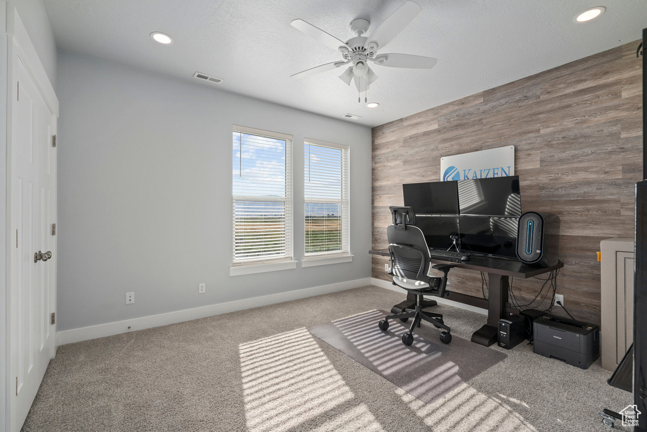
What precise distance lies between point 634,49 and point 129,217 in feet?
16.2

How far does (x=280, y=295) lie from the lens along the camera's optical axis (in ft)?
13.8

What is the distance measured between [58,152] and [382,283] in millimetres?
4439

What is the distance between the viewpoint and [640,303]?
0.56 meters

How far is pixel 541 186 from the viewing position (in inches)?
128

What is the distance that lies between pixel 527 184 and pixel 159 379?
396 cm

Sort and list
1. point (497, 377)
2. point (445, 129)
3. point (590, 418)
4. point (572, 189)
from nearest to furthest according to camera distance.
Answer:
point (590, 418)
point (497, 377)
point (572, 189)
point (445, 129)

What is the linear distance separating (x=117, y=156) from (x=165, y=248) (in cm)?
105

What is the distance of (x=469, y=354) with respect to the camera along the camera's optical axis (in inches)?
105

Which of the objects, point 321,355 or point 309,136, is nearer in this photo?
point 321,355

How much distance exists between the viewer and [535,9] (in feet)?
7.39

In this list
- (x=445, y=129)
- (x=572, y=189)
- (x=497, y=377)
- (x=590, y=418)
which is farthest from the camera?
(x=445, y=129)

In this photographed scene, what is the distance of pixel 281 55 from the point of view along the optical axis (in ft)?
9.48

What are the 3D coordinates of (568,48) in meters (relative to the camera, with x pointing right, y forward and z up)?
(2.21, 2.76, 1.51)

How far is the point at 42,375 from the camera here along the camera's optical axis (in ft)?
7.23

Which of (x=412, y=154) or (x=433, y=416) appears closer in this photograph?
(x=433, y=416)

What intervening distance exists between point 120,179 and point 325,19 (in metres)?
2.47

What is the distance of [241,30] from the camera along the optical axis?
251cm

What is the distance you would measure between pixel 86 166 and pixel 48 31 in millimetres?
1108

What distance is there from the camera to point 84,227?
291 centimetres

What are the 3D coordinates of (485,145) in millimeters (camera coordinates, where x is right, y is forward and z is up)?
(1985, 3736, 867)

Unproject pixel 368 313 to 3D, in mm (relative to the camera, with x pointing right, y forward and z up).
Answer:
(558, 3771, -1203)
